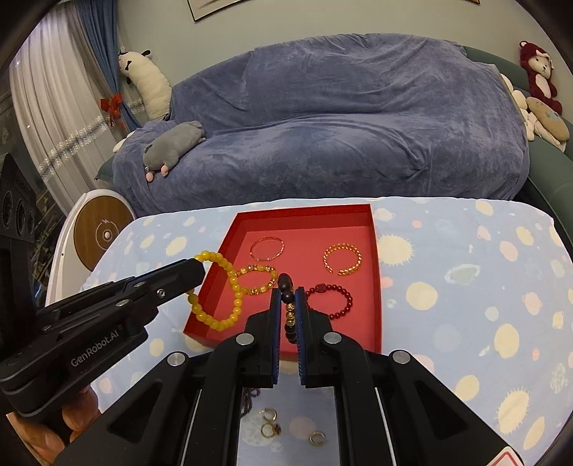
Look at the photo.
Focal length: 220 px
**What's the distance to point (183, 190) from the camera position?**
0.996 meters.

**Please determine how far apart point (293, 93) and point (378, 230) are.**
1.020 meters.

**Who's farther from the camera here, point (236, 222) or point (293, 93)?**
Point (293, 93).

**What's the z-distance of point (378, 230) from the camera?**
0.362 meters.

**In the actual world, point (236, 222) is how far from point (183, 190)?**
0.760 meters.

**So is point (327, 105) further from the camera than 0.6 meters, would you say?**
Yes.

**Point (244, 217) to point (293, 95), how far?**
0.957 meters.

